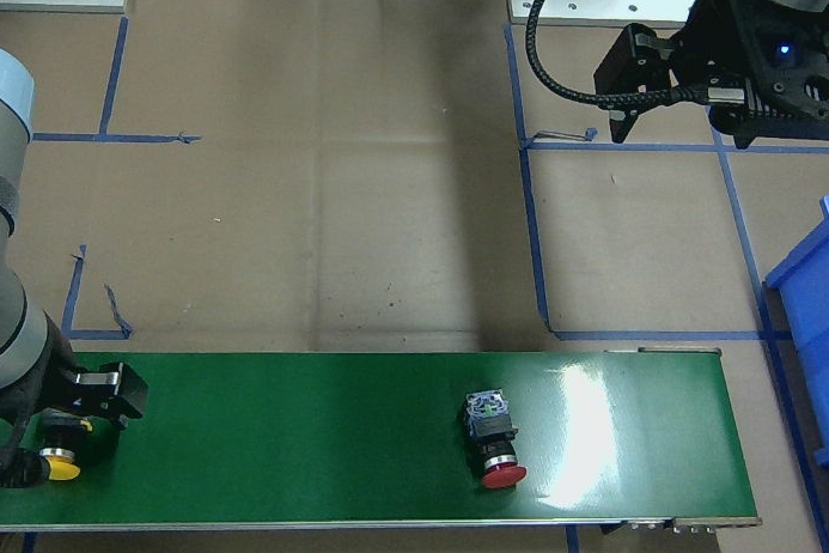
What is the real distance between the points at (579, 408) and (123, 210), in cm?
52.0
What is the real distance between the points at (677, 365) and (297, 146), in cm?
47.4
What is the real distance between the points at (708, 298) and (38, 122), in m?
0.78
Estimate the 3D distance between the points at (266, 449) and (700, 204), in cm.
56.1
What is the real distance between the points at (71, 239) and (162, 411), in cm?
25.5
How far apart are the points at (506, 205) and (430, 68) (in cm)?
21.1
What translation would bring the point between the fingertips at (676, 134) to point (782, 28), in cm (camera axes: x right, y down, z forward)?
0.2, -4.4, -15.8
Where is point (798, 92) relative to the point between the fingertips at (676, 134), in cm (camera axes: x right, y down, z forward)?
-0.1, -0.5, -18.2
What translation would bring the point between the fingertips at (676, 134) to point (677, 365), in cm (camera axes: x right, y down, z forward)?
6.2, 20.1, 17.0
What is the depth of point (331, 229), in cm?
91.5
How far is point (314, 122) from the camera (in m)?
0.99
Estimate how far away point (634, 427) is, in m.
0.75
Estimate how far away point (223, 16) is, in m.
1.06
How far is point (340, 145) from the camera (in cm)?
97.2
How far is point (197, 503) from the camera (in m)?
0.70
